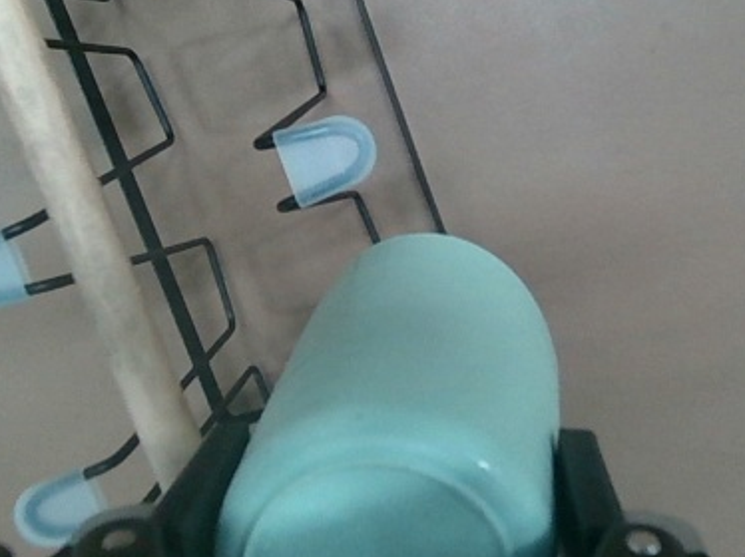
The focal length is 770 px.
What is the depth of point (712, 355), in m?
0.36
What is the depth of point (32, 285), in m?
0.21
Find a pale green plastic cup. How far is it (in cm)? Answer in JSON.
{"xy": [385, 520], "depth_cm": 12.2}
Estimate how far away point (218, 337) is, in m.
0.37
